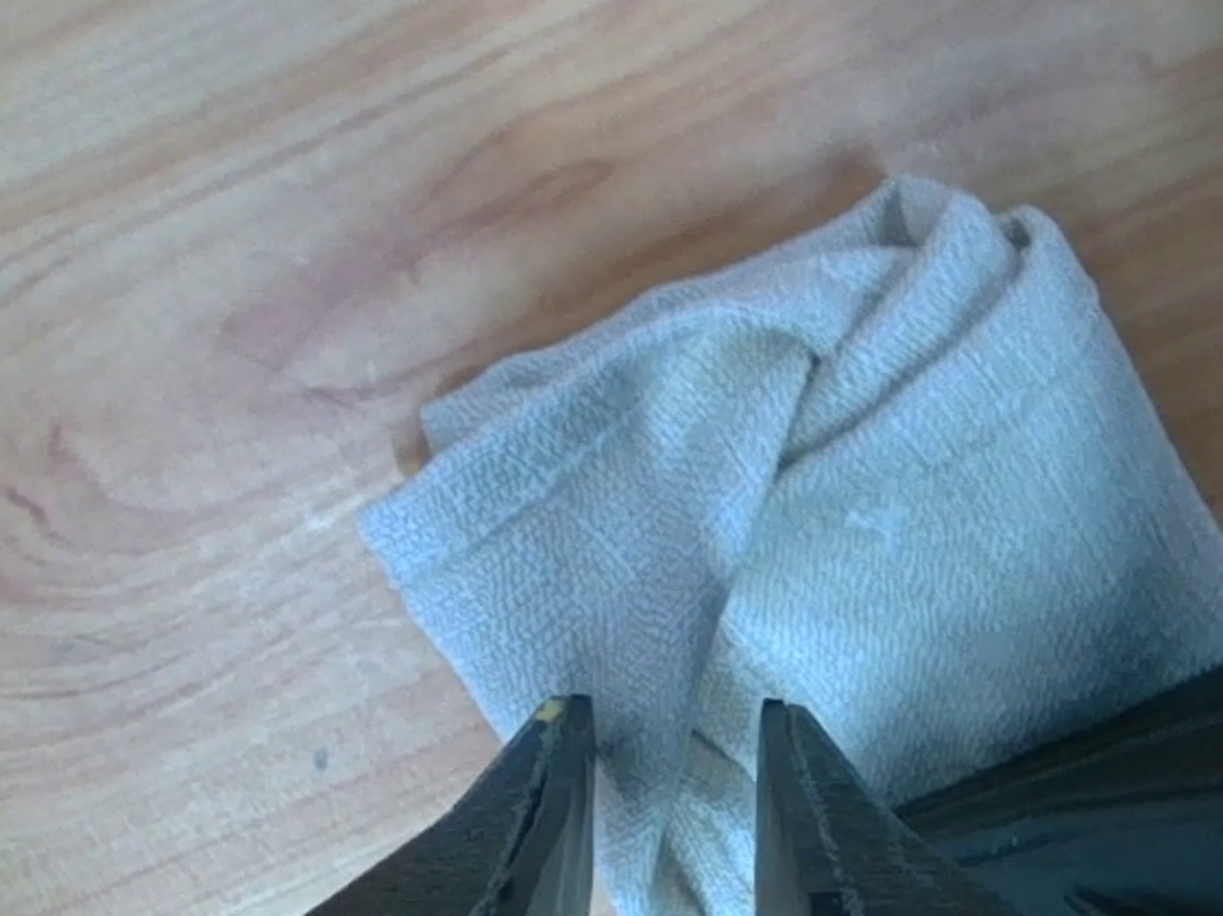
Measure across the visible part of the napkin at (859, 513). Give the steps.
Actual span: about 6.8 cm
Opposite edges: (581, 694), (1122, 342)
Apparent span = sqrt((1122 - 581)^2 + (694 - 342)^2) = 645 px
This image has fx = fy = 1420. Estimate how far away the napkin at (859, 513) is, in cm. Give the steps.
Distance from the camera = focal length * actual span / apparent span = 1420 * 6.8 / 645 = 15.0 cm
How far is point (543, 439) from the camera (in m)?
0.148
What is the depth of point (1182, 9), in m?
0.159
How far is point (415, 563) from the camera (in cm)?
15.1
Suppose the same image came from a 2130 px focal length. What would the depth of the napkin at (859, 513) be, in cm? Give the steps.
Distance from the camera = focal length * actual span / apparent span = 2130 * 6.8 / 645 = 22.5 cm
